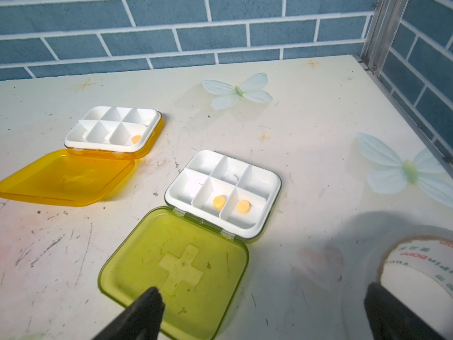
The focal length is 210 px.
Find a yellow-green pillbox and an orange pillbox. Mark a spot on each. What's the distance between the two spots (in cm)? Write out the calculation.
Yellow-green pillbox: at (222, 191), depth ~ 19.1 cm
Orange pillbox: at (114, 131), depth ~ 23.4 cm
Difference across the image ~ 14.3 cm
Depth difference = 23.4 - 19.1 = 4.3 cm
Distance = sqrt(difference across the image**2 + depth difference**2) = sqrt(14.3**2 + 4.3**2) = 14.9 cm
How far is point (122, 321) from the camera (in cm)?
7.3
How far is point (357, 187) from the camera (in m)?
0.210
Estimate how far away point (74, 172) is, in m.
0.220
